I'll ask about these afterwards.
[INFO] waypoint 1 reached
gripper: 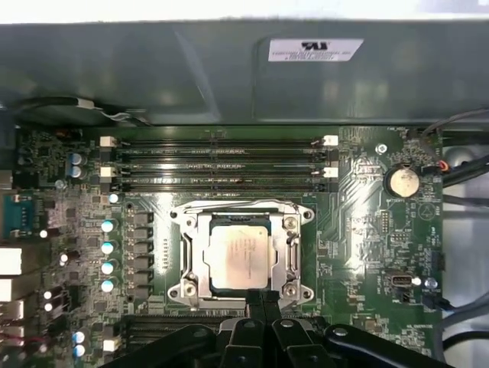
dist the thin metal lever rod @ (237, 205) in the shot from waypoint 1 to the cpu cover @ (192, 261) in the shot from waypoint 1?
50 millimeters
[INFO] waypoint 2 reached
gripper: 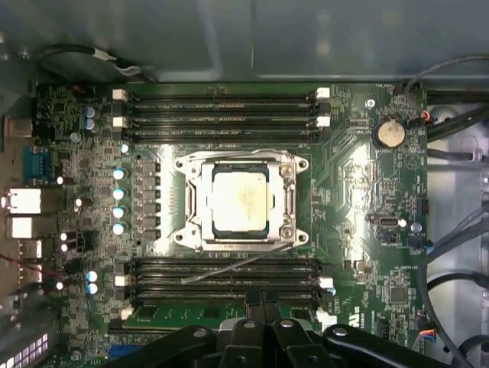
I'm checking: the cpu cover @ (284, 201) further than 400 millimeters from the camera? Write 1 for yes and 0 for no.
0
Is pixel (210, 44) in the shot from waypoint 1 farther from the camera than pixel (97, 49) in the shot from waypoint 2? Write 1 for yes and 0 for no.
0
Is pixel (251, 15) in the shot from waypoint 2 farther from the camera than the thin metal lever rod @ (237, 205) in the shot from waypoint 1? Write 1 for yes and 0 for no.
0
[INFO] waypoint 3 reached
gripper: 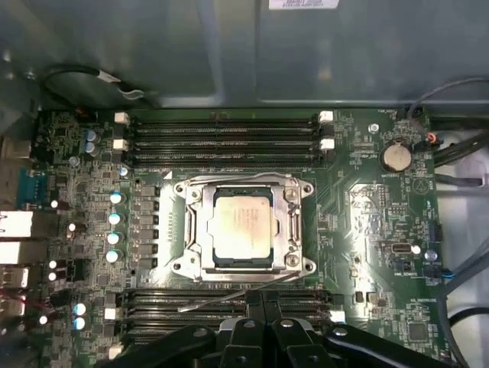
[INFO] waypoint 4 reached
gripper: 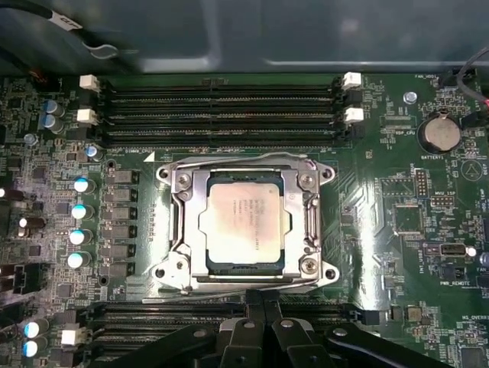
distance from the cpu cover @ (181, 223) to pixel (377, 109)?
133 millimeters
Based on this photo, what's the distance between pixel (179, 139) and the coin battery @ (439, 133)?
150 millimeters
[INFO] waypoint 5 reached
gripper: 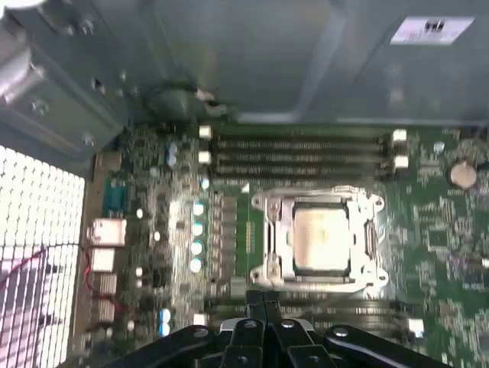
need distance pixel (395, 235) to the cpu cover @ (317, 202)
65 millimeters
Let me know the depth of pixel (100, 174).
219 millimeters
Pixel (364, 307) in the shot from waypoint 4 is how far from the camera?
164 millimeters
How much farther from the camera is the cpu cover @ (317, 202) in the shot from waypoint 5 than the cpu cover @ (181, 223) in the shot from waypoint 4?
64 millimeters
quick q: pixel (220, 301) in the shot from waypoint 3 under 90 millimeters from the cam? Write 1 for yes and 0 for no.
0
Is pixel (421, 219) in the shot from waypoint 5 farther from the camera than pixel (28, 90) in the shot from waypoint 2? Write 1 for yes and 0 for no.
1
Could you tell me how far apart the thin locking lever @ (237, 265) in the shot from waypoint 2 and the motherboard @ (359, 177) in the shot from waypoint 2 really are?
115 millimeters
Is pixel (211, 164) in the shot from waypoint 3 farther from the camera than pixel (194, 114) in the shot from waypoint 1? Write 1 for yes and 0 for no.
1
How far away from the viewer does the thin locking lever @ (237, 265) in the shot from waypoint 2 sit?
231 millimeters
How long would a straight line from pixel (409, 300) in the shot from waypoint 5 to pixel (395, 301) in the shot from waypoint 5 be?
12 millimeters
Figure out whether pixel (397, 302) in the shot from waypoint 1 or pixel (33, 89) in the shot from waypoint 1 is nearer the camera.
pixel (33, 89) in the shot from waypoint 1
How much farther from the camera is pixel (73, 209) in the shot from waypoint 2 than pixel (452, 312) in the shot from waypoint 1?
45 millimeters
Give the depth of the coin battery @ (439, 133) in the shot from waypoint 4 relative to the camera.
172 millimeters
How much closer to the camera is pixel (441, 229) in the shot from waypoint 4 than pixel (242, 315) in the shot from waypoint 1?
42 millimeters
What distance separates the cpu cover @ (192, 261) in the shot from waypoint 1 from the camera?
211 millimeters
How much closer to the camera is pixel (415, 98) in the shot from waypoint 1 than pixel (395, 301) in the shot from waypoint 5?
62 millimeters
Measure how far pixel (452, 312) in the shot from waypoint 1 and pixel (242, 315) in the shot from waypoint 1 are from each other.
134 millimeters
